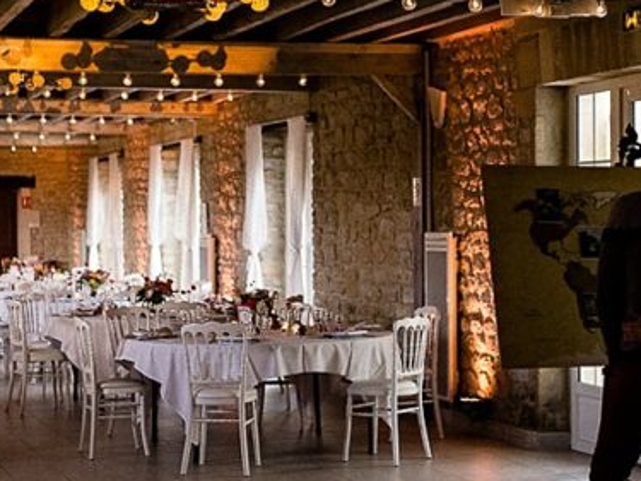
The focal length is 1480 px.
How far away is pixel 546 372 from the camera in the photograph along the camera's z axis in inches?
415

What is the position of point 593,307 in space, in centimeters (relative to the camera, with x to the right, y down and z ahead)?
(129, 31, 689)

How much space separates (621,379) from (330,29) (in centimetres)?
661

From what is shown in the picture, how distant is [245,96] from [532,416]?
24.1ft

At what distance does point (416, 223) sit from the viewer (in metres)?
12.3

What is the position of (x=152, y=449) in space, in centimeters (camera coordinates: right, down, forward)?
(-120, 150, 1069)

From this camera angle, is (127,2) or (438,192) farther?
(438,192)

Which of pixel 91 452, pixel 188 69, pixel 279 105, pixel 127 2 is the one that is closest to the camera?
pixel 127 2

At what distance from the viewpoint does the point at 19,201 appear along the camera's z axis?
27.5 m

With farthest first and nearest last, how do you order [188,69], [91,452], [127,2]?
[188,69] → [91,452] → [127,2]

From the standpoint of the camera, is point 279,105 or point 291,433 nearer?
point 291,433

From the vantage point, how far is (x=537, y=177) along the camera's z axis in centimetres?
697

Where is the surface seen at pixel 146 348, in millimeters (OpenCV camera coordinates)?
(-1193, 739, 10197)

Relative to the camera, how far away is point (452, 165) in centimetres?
1182

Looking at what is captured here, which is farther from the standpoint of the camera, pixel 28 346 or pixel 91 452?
pixel 28 346

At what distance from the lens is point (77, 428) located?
11839 mm

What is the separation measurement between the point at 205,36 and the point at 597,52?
146 inches

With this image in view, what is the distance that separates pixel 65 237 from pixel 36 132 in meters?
5.87

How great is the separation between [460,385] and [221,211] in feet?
22.1

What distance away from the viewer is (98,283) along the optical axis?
52.3 feet

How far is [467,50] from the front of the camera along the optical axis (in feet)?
38.1

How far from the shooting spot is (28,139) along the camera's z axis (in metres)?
23.6

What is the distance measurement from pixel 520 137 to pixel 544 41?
74 centimetres
